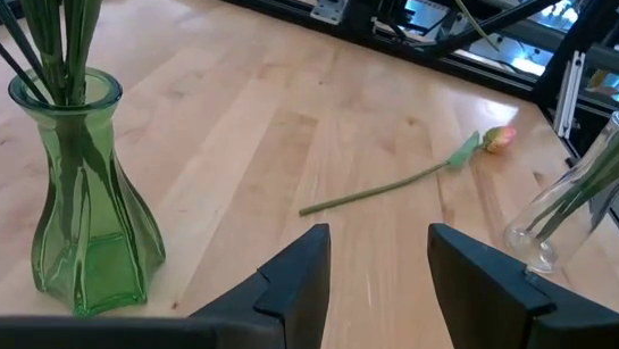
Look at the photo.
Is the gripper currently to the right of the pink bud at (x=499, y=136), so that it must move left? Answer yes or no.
no
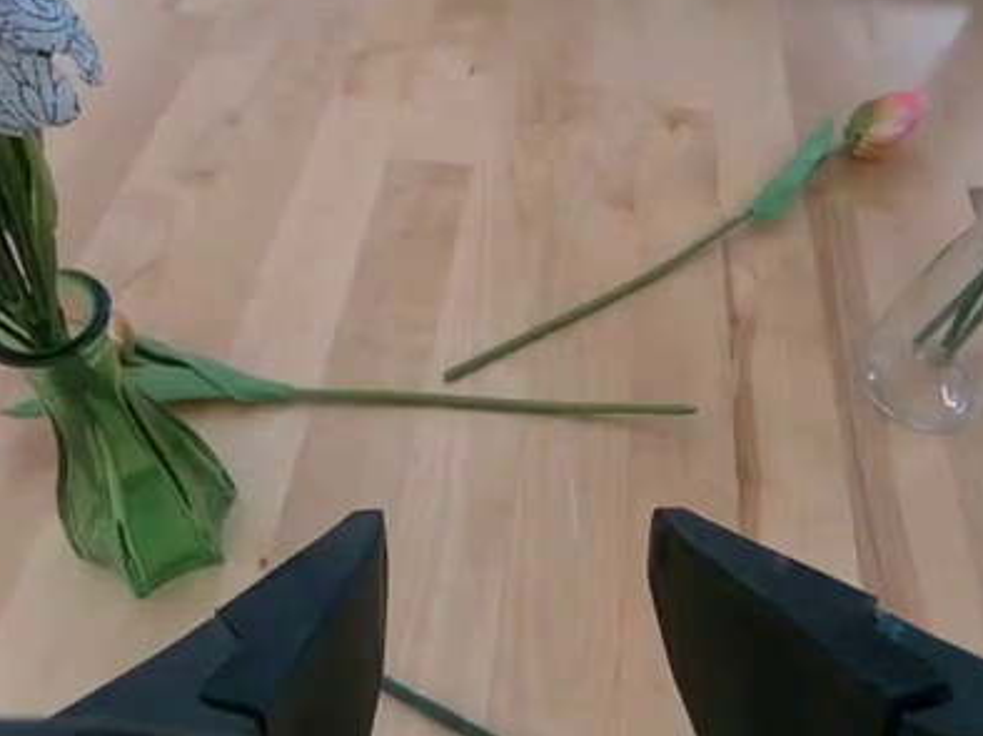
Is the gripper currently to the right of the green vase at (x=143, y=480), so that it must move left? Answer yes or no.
yes
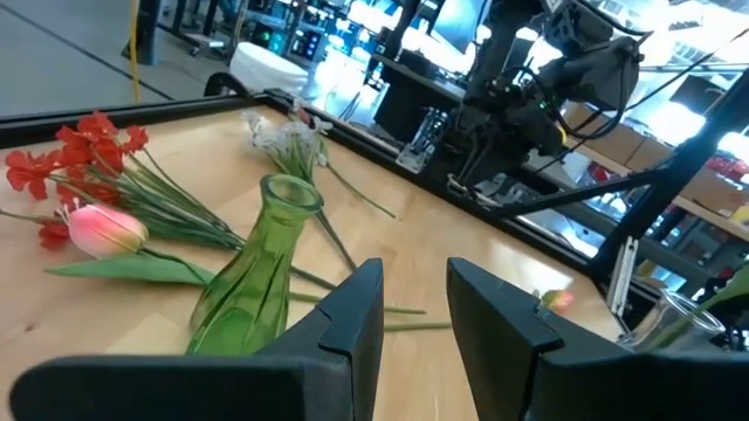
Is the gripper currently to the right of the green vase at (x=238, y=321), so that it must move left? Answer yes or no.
yes
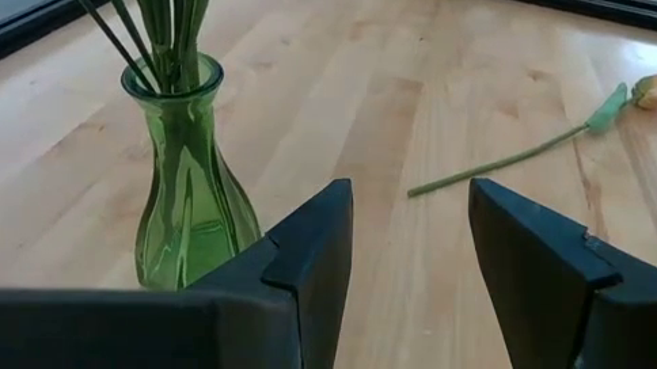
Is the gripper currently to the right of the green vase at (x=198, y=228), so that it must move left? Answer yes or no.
yes
